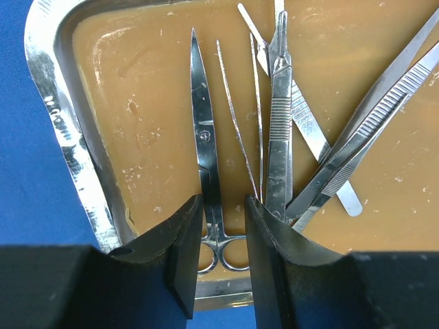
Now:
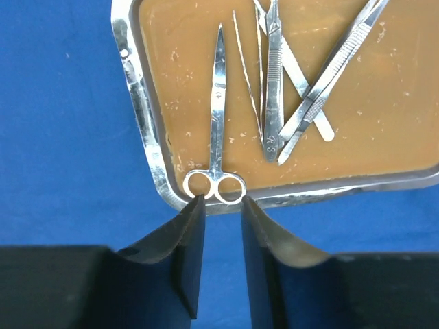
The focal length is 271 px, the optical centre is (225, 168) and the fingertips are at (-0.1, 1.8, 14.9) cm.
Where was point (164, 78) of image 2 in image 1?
[119, 136]
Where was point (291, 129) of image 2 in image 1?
[304, 204]
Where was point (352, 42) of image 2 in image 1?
[401, 90]
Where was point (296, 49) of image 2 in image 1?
[312, 96]
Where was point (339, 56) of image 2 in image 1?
[379, 109]
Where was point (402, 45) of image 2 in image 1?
out of view
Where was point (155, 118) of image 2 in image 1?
[108, 189]
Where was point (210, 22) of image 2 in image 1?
[184, 57]
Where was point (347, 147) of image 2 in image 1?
[379, 223]
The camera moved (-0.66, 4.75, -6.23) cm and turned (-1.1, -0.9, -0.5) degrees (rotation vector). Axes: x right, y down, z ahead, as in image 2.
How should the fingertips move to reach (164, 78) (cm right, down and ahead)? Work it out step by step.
Match in image 1: (119, 136)
Lens distortion: small
With the camera's turn undone = (119, 136) rotated by (1.1, 0.9, 0.5) degrees = (124, 130)
Parallax in y = 130 - 78 = 52 px
Pixels from centre = 130 - 168 = -38 px
Depth = (focal length * move down - pixels from centre * move ahead) / parallax = (271 * 4.75 - (-38) * (-6.23)) / 52 = (1287.25 - 236.74) / 52 = 1050.51 / 52 = 20.2 cm
Right of the camera = (x - centre x) * depth / focal length = (164 - 225) * 20.2 / 271 = -4.5 cm
Down from the camera = (y - centre y) * depth / focal length = (78 - 168) * 20.2 / 271 = -6.7 cm
Offset = (right, down, depth) - fingertips = (-4.5, -6.7, 20.2) - (-0.1, 1.8, 14.9) = (-4.4, -8.5, 5.3) cm
Between the fingers? no
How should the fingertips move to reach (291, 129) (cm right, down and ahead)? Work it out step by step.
Match in image 1: (304, 204)
Lens distortion: small
With the camera's turn undone = (304, 204) rotated by (1.1, 0.9, 0.5) degrees = (308, 200)
Parallax in y = 200 - 129 = 71 px
Pixels from centre = 200 - 168 = 32 px
Depth = (focal length * move down - pixels from centre * move ahead) / parallax = (271 * 4.75 - 32 * (-6.23)) / 71 = (1287.25 - (-199.36)) / 71 = 1486.61 / 71 = 20.9 cm
Right of the camera = (x - centre x) * depth / focal length = (291 - 225) * 20.9 / 271 = 5.1 cm
Down from the camera = (y - centre y) * depth / focal length = (129 - 168) * 20.9 / 271 = -3.0 cm
Offset = (right, down, depth) - fingertips = (5.1, -3.0, 20.9) - (-0.1, 1.8, 14.9) = (5.2, -4.8, 6.0) cm
Between the fingers? no
